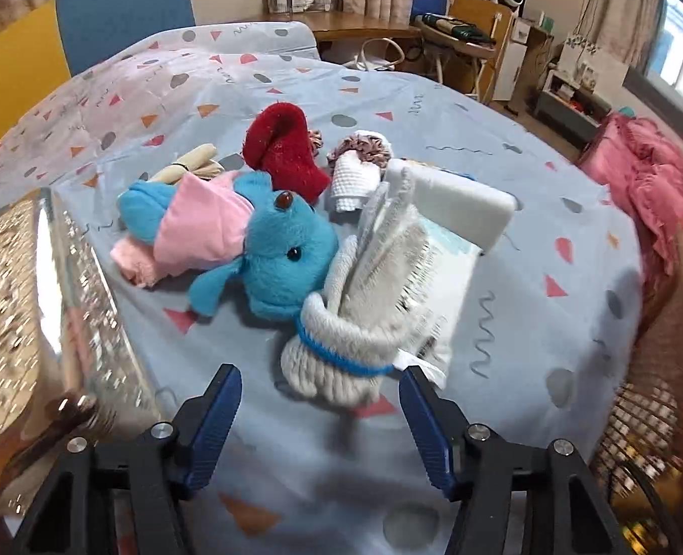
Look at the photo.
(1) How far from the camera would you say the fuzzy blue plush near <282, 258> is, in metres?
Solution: Roughly 0.166m from the viewpoint.
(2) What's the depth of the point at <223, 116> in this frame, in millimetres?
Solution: Roughly 323mm.
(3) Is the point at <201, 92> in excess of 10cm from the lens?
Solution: Yep.
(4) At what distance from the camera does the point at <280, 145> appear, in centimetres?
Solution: It's about 20.1cm away.
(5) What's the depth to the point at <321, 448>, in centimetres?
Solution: Roughly 15.3cm from the viewpoint.
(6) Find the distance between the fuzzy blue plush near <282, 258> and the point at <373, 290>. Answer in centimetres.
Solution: It comes to 5.4cm.
